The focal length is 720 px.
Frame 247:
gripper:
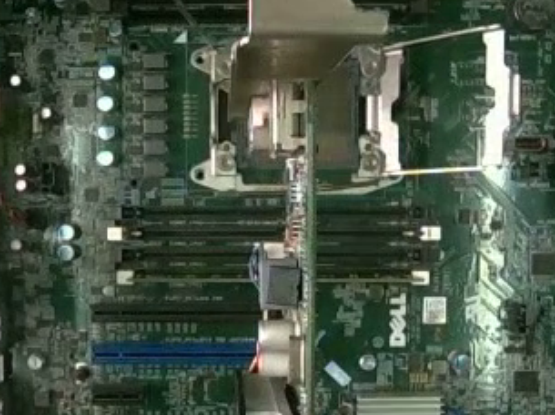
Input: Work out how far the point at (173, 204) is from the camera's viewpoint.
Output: 13.8 inches
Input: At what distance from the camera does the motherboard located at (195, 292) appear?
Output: 13.7 inches
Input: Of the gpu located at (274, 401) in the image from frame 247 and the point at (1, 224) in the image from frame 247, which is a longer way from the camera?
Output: the point at (1, 224) in the image from frame 247
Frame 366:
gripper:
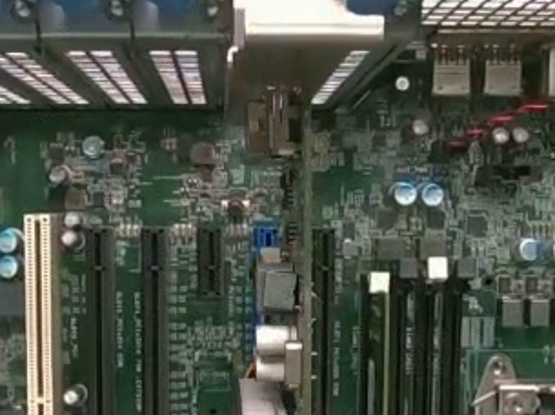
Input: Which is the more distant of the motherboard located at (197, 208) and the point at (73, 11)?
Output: the motherboard located at (197, 208)
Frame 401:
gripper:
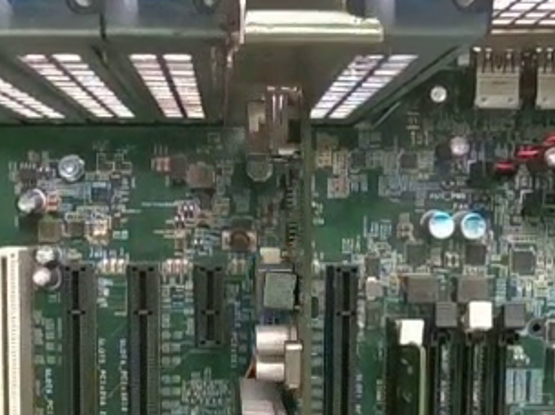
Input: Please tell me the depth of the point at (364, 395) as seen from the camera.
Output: 8.9 inches
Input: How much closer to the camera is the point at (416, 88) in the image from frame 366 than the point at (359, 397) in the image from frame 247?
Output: 3.1 inches
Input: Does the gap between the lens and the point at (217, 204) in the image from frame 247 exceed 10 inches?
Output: yes
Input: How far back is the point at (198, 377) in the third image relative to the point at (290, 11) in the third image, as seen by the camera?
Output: 4.2 inches
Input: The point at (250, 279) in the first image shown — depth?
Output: 13.5 inches
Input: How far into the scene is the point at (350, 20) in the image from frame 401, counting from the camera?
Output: 4.7 inches
